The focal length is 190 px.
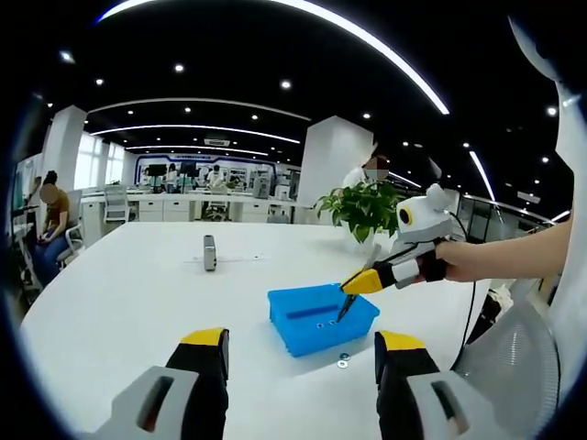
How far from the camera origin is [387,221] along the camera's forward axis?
0.716m

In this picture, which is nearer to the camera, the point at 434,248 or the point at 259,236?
the point at 434,248

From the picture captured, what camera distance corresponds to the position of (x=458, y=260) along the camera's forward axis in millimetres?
195

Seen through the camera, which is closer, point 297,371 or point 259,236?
point 297,371

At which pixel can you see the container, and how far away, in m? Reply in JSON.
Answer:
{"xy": [317, 316], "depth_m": 0.344}

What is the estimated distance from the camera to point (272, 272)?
0.520 m

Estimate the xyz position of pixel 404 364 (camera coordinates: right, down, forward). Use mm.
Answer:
(45, 56, 64)

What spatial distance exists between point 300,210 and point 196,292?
3.277m

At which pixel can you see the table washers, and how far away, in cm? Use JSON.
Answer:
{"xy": [345, 357], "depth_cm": 24.8}

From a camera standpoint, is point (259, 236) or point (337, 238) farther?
point (337, 238)

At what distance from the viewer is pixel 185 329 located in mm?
243

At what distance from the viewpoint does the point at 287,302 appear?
0.333 m

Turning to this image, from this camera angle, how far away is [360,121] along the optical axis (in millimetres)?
3099

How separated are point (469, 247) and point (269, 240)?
29.02 inches

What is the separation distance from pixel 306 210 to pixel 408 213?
10.658ft

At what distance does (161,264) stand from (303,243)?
1.895 ft

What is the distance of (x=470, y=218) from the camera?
3723mm

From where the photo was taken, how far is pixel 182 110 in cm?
292.0

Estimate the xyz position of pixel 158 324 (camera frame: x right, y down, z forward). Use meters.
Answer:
(-0.244, 0.144, 0.229)
